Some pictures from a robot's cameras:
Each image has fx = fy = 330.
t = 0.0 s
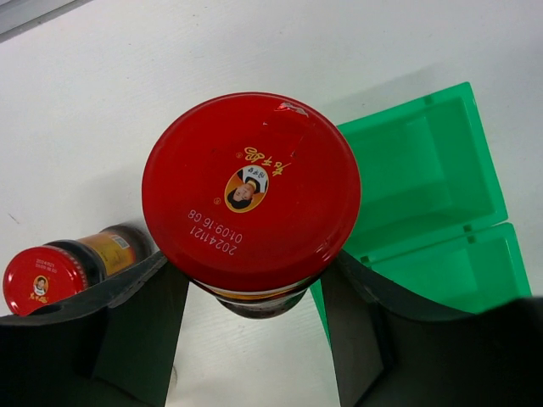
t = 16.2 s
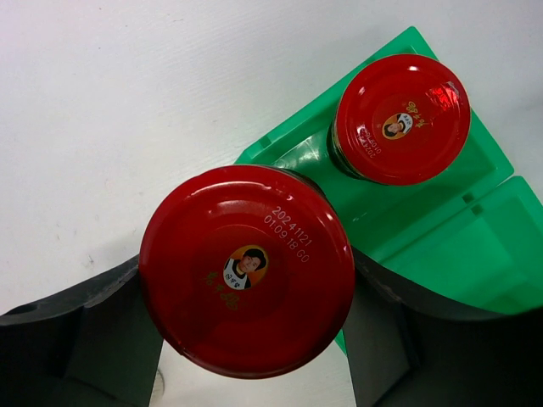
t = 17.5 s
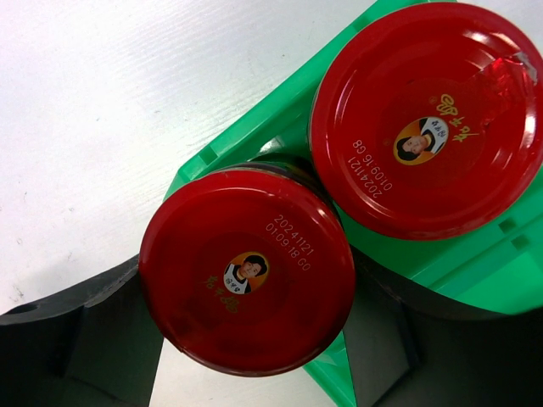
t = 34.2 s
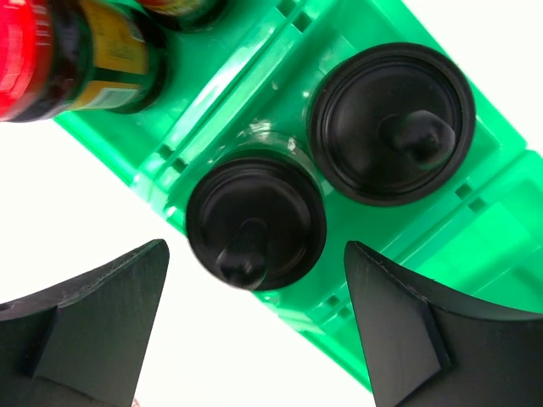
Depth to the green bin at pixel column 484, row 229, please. It's 242 mm away.
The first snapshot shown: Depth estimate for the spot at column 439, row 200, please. Roughly 344 mm.
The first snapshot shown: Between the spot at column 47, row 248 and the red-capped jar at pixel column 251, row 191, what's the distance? Around 226 mm, point to point.
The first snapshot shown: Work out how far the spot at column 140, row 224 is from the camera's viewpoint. Somewhere near 378 mm.
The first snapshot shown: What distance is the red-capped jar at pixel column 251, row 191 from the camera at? Maybe 95 mm.
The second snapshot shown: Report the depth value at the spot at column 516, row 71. Somewhere near 278 mm.
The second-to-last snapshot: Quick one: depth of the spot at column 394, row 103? 89 mm.
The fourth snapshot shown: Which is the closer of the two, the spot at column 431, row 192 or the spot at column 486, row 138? The spot at column 431, row 192 is closest.
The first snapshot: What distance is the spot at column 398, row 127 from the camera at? Depth: 343 mm.
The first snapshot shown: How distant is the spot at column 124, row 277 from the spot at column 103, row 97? Estimated: 337 mm.
